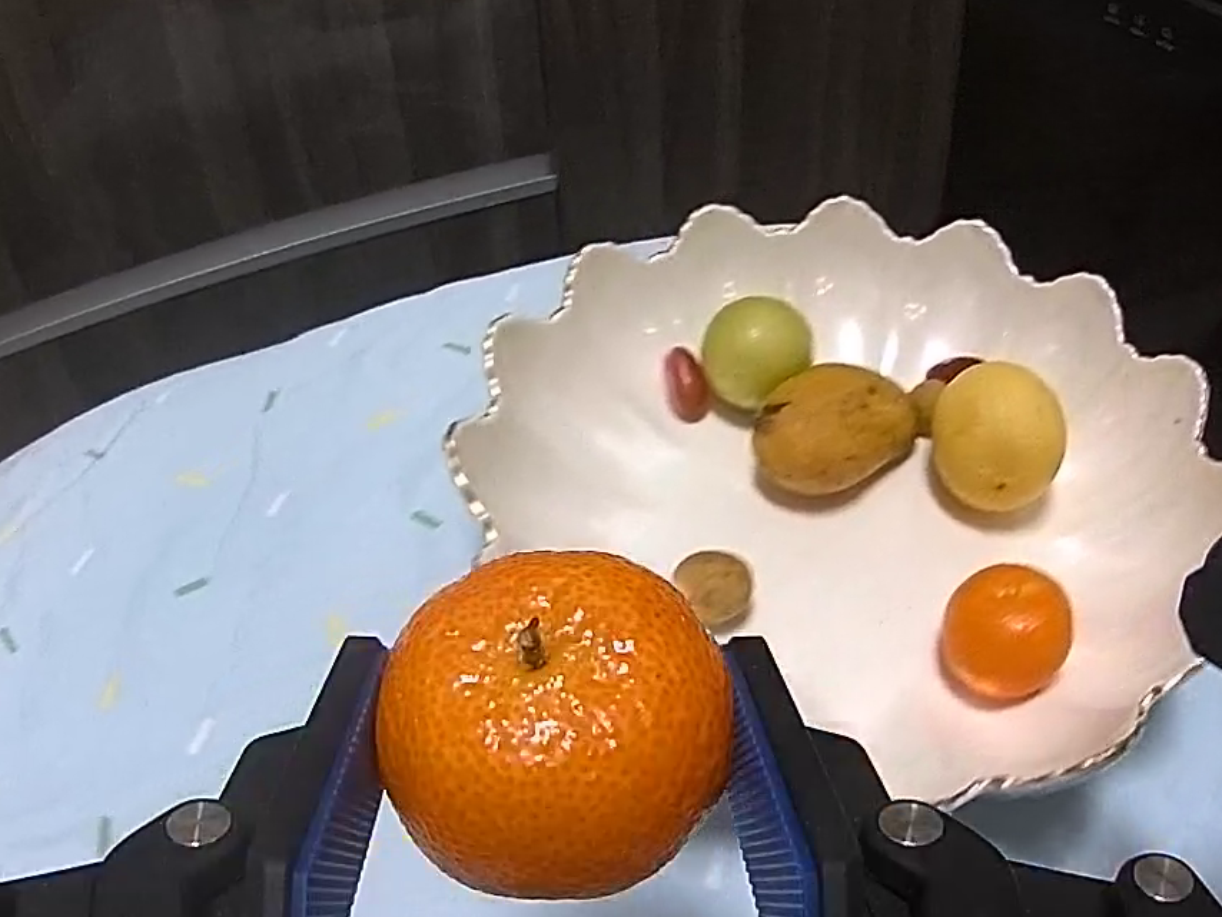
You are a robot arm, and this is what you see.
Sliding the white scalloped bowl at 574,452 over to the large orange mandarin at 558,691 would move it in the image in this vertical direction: down.
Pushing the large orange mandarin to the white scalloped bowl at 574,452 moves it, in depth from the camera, farther
